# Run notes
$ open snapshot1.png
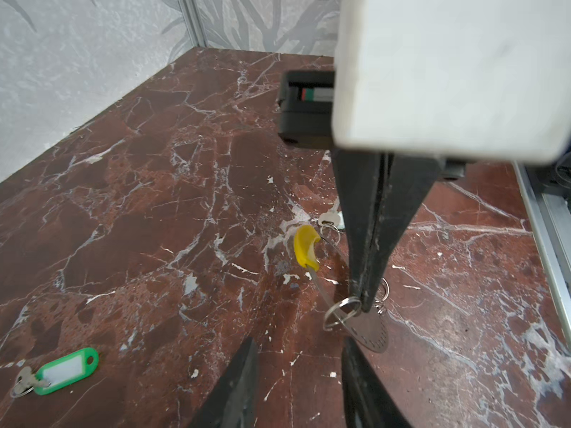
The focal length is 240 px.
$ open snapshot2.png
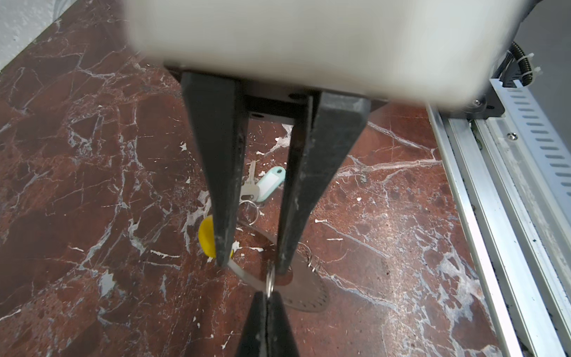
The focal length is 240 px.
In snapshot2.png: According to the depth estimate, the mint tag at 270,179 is 265 mm from the camera.
